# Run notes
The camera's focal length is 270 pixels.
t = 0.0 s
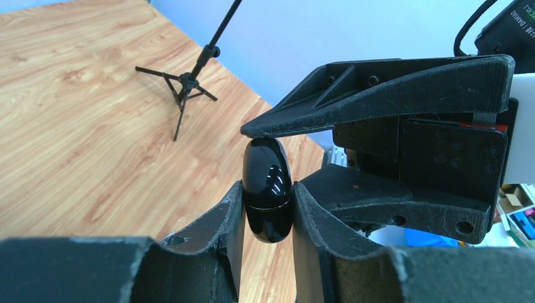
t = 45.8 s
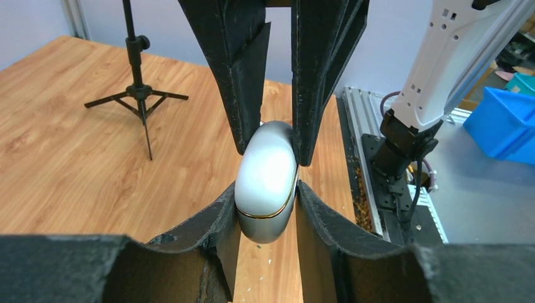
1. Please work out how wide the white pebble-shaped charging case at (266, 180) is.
about 2.5 centimetres
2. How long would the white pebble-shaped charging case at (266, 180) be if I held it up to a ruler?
about 5.6 centimetres
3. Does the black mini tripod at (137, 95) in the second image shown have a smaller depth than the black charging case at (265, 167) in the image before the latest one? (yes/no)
no
